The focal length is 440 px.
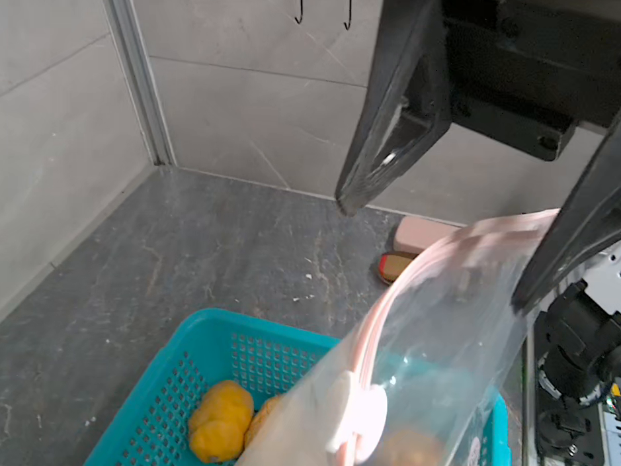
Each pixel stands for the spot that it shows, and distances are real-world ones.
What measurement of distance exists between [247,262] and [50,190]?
1.066 ft

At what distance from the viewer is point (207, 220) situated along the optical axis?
0.800m

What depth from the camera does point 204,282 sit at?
690 millimetres

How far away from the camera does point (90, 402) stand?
552 millimetres

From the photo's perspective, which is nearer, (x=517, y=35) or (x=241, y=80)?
(x=517, y=35)

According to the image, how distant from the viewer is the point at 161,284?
690 mm

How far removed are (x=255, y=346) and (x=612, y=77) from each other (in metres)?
0.432

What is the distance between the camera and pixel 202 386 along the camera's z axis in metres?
0.515

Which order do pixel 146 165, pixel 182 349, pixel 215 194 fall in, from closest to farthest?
pixel 182 349 < pixel 215 194 < pixel 146 165

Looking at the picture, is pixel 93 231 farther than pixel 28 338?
Yes

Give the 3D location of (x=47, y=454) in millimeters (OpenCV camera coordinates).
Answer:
(-292, 233, 510)

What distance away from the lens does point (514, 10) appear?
14.5 centimetres

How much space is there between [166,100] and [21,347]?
48.5 centimetres

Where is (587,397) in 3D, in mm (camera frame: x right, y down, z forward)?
(333, 185, 497)

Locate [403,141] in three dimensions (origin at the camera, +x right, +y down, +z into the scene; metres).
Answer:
(0.040, -0.036, 0.188)

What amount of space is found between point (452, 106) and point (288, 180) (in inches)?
28.56

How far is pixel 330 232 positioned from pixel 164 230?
0.931ft

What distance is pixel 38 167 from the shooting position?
2.336 ft

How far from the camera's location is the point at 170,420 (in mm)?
472

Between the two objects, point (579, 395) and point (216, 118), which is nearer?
point (579, 395)

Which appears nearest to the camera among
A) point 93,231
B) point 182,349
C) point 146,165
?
point 182,349

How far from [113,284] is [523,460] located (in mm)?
604

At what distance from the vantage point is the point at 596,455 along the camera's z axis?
460 millimetres
